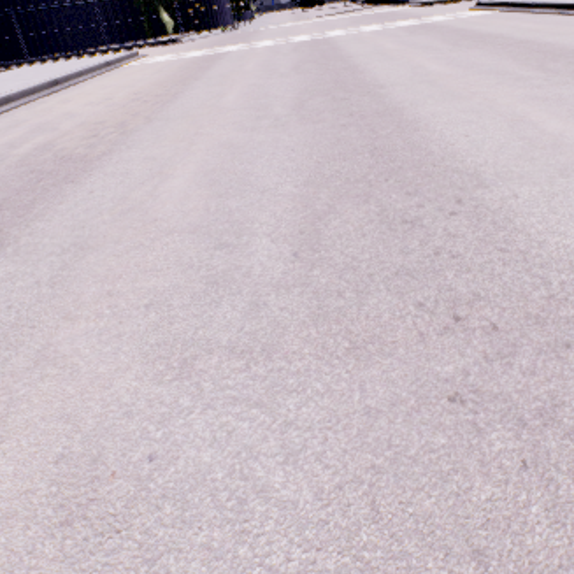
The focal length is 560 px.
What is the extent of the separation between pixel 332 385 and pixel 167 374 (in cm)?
78

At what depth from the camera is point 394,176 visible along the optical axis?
180 inches

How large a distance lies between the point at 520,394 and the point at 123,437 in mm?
1540

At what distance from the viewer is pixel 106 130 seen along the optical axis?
8697mm

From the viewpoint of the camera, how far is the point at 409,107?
22.5 ft

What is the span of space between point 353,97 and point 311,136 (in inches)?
87.5

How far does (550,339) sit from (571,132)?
132 inches

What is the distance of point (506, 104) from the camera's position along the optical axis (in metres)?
6.23

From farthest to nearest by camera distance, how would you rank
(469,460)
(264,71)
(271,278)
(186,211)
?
(264,71), (186,211), (271,278), (469,460)

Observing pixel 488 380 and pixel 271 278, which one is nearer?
pixel 488 380

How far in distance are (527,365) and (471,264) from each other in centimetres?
92

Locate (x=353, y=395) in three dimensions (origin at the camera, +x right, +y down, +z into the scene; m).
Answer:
(0.28, 0.42, 2.30)

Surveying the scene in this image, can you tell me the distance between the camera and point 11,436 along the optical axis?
8.23 feet

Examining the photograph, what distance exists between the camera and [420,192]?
416 centimetres

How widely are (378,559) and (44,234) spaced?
395 centimetres

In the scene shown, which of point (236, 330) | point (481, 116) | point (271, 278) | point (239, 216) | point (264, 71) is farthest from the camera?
point (264, 71)

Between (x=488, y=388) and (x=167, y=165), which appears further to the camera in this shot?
(x=167, y=165)

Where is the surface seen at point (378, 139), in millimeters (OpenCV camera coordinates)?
(975, -1571, 5722)

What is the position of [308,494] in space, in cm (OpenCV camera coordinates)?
(8, 66, 194)

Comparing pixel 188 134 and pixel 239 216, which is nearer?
pixel 239 216

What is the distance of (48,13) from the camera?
3587 centimetres

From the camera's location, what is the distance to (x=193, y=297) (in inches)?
130

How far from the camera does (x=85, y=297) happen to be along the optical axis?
3548 millimetres
